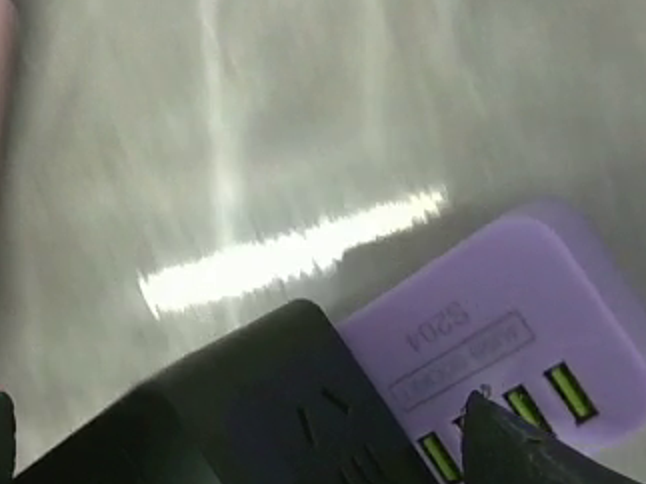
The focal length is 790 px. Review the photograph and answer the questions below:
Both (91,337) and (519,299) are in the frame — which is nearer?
(519,299)

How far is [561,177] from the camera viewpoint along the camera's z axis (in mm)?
177

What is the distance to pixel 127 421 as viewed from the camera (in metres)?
0.123

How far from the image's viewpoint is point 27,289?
247 millimetres

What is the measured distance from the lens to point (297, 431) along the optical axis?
0.449 ft

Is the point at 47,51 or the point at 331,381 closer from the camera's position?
the point at 331,381

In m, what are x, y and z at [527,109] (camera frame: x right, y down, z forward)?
(0.044, -0.029, 0.178)

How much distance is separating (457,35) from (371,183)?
0.039m

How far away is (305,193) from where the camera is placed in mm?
203

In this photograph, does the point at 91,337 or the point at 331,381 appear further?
the point at 91,337

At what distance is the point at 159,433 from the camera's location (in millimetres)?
120

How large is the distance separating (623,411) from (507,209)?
0.055 meters

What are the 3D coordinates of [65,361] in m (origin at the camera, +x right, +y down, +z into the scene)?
(-0.083, 0.038, 0.245)

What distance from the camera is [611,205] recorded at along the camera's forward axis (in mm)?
174

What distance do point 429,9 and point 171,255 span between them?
95 mm

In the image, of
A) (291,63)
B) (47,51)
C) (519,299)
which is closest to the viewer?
(519,299)

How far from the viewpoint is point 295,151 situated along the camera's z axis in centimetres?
20.2

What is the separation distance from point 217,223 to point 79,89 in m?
0.058

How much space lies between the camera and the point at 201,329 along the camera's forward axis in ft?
0.729

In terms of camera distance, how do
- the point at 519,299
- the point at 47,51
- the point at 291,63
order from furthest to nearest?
the point at 47,51
the point at 291,63
the point at 519,299

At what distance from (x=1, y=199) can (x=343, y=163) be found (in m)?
0.118

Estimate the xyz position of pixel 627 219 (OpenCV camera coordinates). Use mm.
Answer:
(64, -5, 173)

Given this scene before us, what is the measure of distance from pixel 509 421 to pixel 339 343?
4.6cm
